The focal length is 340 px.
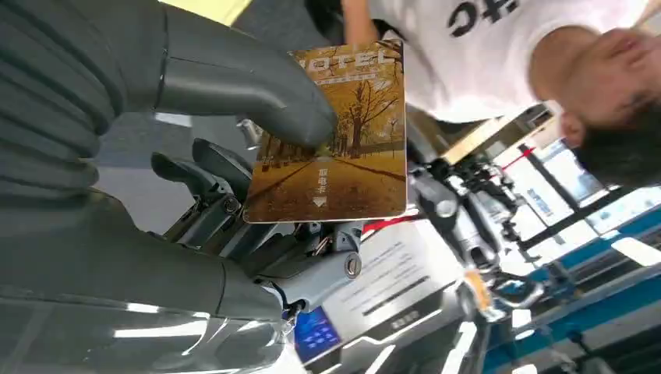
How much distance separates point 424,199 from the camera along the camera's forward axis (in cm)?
182.8

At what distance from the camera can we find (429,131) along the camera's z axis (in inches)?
104.59

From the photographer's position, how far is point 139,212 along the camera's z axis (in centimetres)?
226.6

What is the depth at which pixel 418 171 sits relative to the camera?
1911mm

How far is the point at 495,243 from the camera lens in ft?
5.81

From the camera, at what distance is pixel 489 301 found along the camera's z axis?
187.6cm
